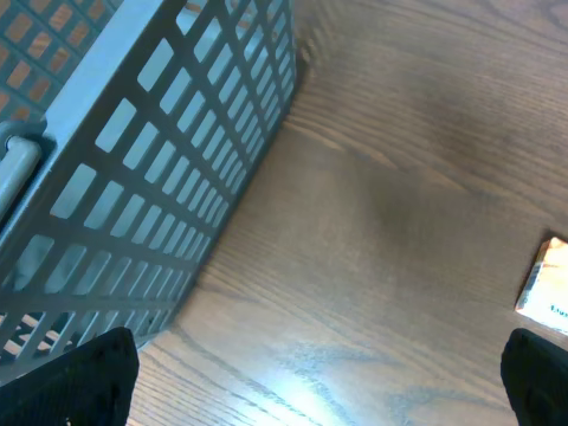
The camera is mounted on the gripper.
### depth of point (423, 72)
No need to be exact.
Looks like 42 cm.

### For this image, is the camera closer to point (340, 238) or not, when compared with point (64, 395)?
no

### What depth would a depth sensor at the camera report for point (362, 60)? No need to be exact.
Point (362, 60) sits about 44 cm away.

### how far is it point (340, 238) to point (443, 180)
No need to be exact.
~12 cm

### How far back from the lens is point (443, 180)? No need to be exact.
Roughly 39 cm from the viewpoint.

### camera to point (275, 184) distance pls
No need to be exact.
I'd estimate 42 cm.

### distance from point (423, 72) to point (362, 60)? No need to be exact.
Looks like 7 cm.

